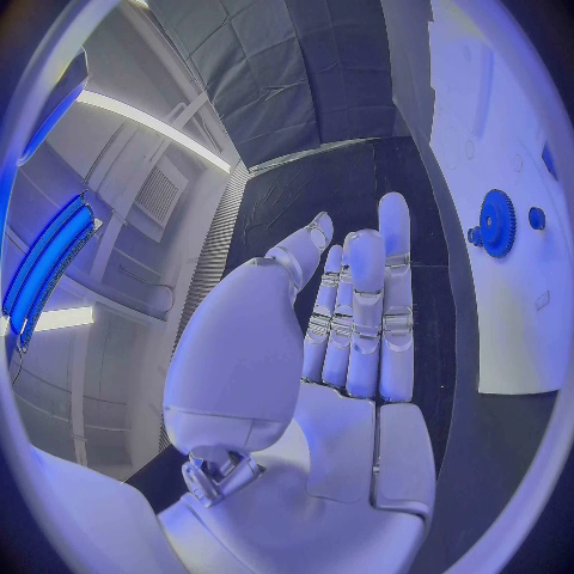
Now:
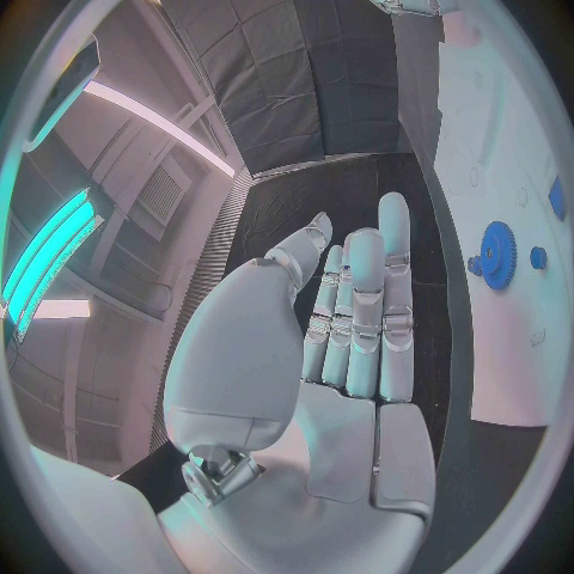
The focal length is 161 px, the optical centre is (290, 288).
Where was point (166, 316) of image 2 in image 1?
[169, 316]
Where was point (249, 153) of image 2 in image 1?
[244, 147]
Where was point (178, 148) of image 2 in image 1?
[173, 148]
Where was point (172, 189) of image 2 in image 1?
[169, 189]
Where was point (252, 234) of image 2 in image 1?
[252, 228]
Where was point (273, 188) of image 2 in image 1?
[270, 180]
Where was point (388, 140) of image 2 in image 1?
[383, 124]
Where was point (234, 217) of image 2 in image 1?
[233, 212]
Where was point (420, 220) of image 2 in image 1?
[419, 203]
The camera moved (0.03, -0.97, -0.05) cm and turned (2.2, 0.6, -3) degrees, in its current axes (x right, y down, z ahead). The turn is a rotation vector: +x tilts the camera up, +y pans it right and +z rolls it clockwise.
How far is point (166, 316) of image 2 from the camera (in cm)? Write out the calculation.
In image 1: (169, 316)
Lens distortion: too large to triangulate
Estimated depth ≈ 157.4 cm
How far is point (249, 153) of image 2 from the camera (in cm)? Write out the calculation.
In image 1: (244, 147)
Lens distortion: too large to triangulate
Estimated depth ≈ 121.1 cm
